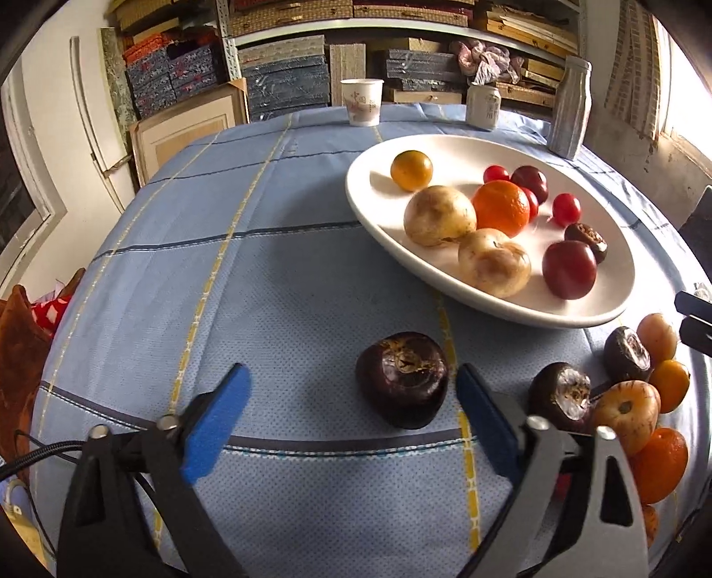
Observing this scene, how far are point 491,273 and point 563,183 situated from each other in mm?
213

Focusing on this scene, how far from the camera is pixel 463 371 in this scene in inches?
3.87

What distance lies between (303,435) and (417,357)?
65 millimetres

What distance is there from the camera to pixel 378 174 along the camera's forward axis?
0.224 meters

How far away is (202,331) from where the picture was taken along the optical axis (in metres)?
0.157

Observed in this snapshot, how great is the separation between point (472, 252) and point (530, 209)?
9.9cm

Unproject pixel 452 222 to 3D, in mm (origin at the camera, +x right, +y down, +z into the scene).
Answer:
(57, -40, 144)

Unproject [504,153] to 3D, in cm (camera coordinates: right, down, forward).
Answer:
(17.7, -16.2, 25.1)

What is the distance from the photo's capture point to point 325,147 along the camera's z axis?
34.1cm

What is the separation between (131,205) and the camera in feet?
0.924

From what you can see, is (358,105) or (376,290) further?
(358,105)

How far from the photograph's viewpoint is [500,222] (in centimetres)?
16.0

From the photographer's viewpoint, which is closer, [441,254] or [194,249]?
[441,254]

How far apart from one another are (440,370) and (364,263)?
101 mm

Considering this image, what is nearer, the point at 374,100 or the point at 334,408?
the point at 334,408

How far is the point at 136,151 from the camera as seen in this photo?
0.907 meters

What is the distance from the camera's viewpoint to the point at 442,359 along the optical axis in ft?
0.357

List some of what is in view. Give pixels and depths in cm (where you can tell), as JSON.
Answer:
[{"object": "white oval plate", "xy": [370, 214]}, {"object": "dark purple fruit", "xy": [403, 387], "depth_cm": 10.1}]
